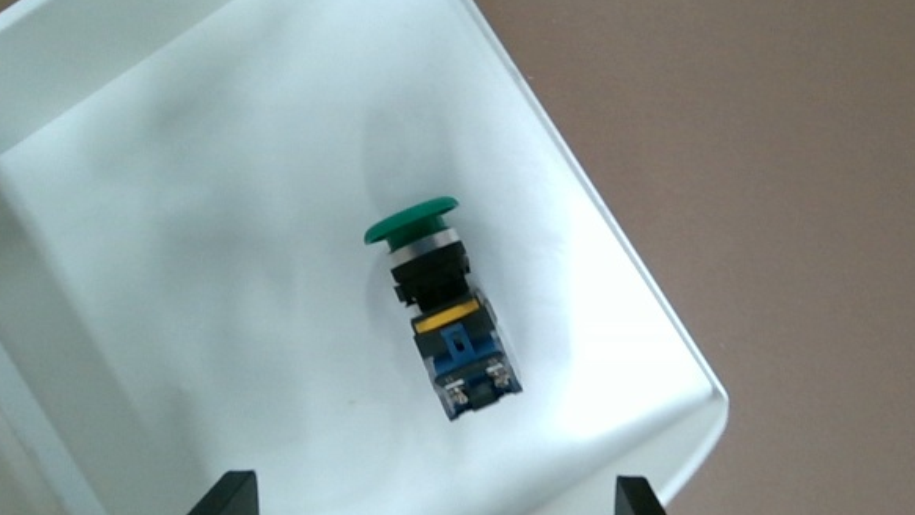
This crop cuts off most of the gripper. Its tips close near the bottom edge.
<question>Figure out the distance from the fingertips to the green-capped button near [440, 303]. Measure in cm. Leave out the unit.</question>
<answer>7.8</answer>
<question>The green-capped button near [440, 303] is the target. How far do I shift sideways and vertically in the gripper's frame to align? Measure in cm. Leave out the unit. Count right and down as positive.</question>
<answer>(-0.4, -4.0)</answer>
